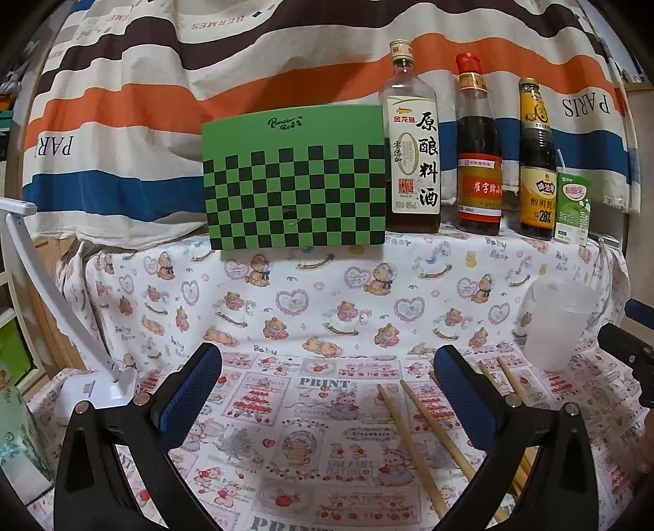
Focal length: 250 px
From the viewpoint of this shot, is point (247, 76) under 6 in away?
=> Nope
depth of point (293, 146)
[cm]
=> Depth: 19.8 cm.
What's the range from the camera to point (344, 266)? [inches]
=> Somewhere near 10.1 in.
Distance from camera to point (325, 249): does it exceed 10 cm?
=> Yep
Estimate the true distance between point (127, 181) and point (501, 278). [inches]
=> I get 19.7 in.
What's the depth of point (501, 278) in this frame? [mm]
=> Around 252 mm.
